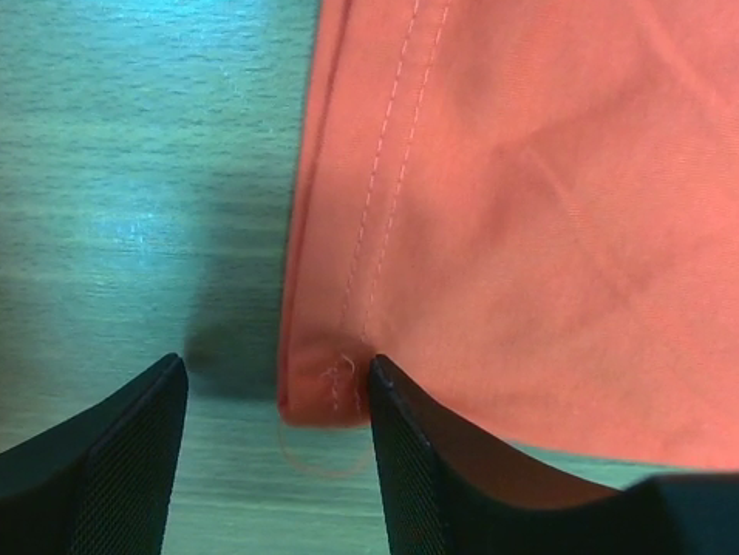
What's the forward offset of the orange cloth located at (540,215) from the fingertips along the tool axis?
1.7 centimetres.
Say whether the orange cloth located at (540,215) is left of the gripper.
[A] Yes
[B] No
[B]
